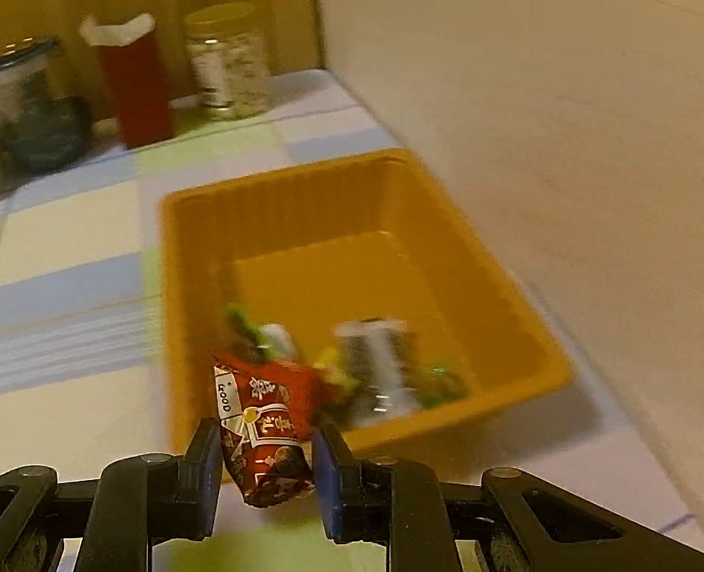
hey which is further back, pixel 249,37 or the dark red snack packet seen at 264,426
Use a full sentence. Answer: Measured from the camera, the farther of pixel 249,37 and the dark red snack packet seen at 264,426 is pixel 249,37.
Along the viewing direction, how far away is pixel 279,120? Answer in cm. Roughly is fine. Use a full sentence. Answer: Measured from the camera, pixel 279,120 is 69 centimetres away.
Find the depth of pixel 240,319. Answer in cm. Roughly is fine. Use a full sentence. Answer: In camera coordinates, pixel 240,319 has a depth of 37 centimetres.
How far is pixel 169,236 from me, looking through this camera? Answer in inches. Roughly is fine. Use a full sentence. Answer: In this image, the depth of pixel 169,236 is roughly 16 inches.
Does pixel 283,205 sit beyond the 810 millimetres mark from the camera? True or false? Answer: false
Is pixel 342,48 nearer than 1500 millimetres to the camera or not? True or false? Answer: true
